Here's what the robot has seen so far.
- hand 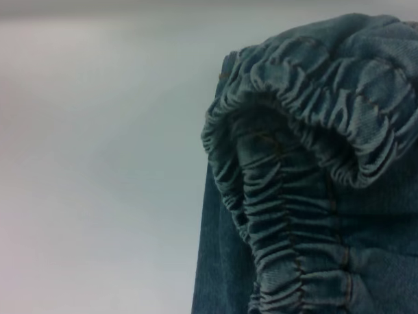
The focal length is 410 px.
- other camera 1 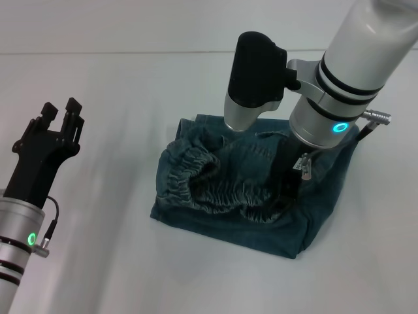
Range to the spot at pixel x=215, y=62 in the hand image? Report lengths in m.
I'd say 0.26 metres.

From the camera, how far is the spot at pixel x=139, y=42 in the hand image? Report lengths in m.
The camera is 0.27 metres from the spot at pixel x=139, y=42 in the hand image.

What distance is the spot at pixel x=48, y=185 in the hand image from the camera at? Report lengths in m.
It's about 0.25 metres away.

